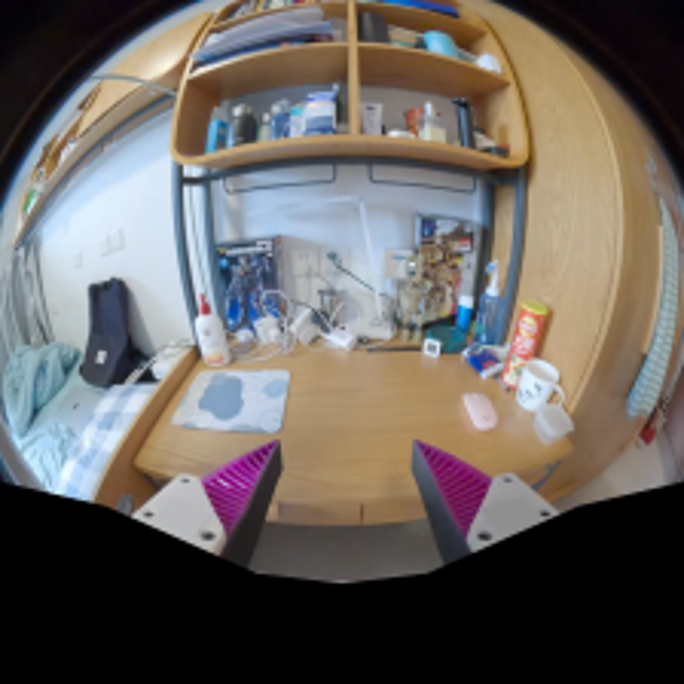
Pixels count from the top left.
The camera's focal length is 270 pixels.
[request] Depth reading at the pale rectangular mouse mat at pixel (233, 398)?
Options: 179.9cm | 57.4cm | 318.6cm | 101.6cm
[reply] 57.4cm
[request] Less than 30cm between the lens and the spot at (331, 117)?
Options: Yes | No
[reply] No
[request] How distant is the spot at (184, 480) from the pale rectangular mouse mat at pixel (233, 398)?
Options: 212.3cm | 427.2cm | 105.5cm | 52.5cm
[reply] 52.5cm
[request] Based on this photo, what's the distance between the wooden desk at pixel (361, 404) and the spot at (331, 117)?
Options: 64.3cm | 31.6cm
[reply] 64.3cm
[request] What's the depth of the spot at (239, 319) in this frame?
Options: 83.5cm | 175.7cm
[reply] 83.5cm
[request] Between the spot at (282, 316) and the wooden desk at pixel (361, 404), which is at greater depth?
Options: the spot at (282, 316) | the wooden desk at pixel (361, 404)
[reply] the spot at (282, 316)
